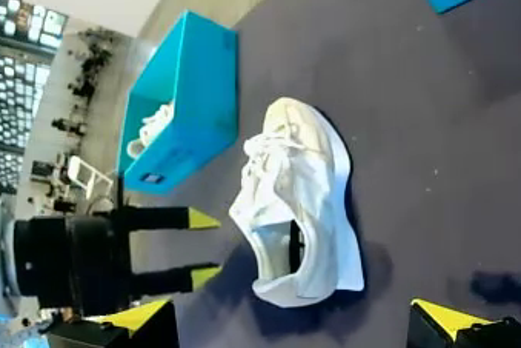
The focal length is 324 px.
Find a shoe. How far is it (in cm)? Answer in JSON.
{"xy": [303, 202], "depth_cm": 34.5}
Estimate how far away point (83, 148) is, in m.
6.61
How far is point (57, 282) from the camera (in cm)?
18.1
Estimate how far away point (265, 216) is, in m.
0.35
